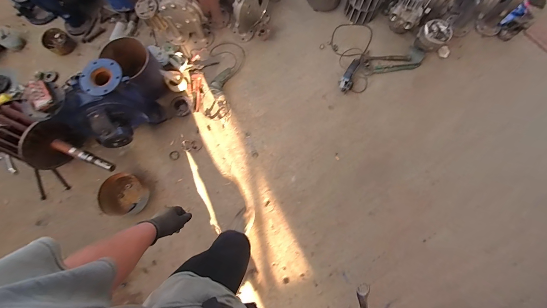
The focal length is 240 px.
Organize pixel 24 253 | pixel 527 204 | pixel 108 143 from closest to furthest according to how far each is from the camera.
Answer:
pixel 24 253 → pixel 108 143 → pixel 527 204

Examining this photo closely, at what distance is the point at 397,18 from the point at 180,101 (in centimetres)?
153.0

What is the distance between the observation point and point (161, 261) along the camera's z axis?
1.399m

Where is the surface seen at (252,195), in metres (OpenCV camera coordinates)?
(-0.130, 0.258, 1.498)

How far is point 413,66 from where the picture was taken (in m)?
1.647

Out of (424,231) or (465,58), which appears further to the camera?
(465,58)

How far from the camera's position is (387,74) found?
5.436 feet

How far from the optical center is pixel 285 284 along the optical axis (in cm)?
140.7

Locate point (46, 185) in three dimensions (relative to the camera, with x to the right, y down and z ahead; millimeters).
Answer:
(-1405, 192, 1500)

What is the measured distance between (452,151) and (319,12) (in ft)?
4.297

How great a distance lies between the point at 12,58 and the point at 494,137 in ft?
10.695

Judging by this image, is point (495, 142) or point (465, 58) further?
point (465, 58)

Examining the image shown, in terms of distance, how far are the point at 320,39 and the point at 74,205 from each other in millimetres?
1952

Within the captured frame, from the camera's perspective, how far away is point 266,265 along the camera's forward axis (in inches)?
56.36

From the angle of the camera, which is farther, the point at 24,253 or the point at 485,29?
the point at 485,29

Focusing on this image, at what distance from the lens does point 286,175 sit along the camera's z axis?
1.528 metres

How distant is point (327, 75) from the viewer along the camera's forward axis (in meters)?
1.662

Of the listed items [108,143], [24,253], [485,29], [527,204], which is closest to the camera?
[24,253]

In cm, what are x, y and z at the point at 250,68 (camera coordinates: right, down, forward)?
(-15.8, -60.1, 169.4)

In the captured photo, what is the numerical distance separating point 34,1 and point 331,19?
78.15 inches

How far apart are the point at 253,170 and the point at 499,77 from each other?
182.8 centimetres

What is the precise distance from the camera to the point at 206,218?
1.472 metres

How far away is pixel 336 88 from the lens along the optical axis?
1.641 meters
